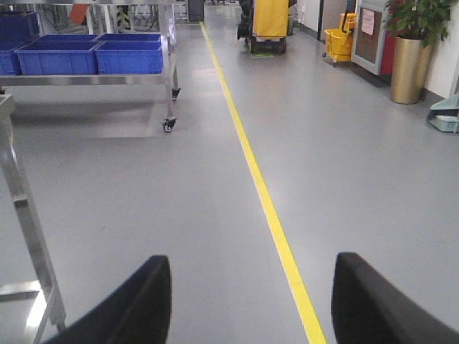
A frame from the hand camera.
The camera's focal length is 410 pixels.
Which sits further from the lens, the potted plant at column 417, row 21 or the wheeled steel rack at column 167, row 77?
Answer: The potted plant.
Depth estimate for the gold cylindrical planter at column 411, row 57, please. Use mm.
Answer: 3376mm.
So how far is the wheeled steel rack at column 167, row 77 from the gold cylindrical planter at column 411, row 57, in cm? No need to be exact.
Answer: 200cm.
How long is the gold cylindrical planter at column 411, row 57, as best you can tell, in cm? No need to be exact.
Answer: 52cm.
